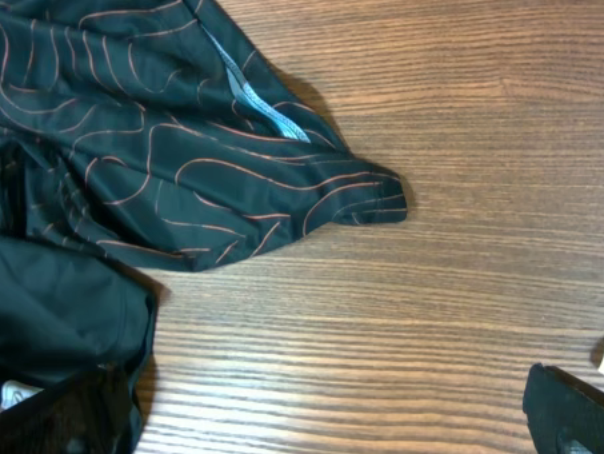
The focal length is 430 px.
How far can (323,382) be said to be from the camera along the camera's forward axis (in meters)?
0.263

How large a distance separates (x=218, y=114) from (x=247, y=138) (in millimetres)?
25

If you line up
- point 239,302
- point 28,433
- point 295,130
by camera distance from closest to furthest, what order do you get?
point 28,433, point 295,130, point 239,302

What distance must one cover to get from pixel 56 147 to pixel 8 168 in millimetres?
44

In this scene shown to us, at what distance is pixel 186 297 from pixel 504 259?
0.195 metres

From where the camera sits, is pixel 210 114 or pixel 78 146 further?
pixel 78 146

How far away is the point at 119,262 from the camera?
0.976 feet

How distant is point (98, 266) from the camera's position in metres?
0.301

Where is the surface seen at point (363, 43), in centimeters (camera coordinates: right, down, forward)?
(3.5, -10.3, 24.0)

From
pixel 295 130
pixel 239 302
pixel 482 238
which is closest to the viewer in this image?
pixel 482 238

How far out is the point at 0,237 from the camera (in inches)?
12.58

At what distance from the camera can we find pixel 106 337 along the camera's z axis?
304 millimetres

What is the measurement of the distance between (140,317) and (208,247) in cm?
7.0

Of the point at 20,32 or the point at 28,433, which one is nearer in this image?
the point at 28,433

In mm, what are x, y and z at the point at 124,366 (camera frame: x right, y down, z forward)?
(-121, 95, 302)

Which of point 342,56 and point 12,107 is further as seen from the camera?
point 12,107

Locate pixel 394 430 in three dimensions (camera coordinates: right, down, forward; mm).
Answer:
(55, 121, 253)

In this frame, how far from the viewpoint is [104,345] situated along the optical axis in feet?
1.000

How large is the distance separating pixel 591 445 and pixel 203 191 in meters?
0.235

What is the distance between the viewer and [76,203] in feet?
0.981

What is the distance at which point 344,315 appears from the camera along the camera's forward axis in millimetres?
256

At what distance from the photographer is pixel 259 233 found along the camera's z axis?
26.5 cm

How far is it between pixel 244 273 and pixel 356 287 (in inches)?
2.78
